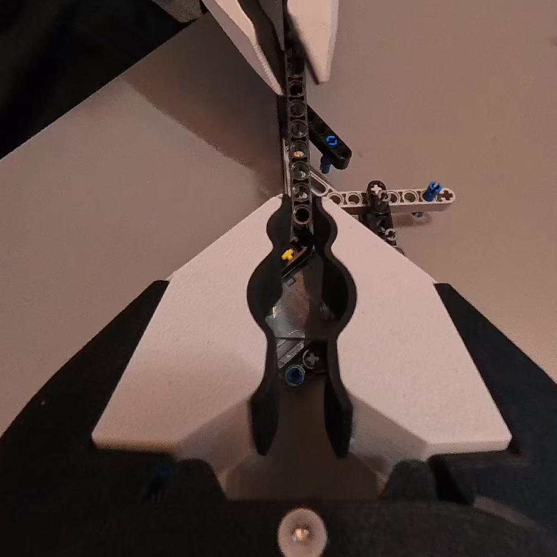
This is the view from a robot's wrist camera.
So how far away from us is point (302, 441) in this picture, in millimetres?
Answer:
roughly 169 mm
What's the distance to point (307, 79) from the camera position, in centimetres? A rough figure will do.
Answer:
roughly 24 cm
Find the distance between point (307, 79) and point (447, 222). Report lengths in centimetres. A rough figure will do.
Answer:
roughly 12 cm
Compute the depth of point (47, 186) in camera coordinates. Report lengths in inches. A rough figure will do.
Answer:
roughly 9 in
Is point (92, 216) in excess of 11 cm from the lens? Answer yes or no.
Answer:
yes
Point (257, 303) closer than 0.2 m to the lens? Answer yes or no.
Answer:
yes
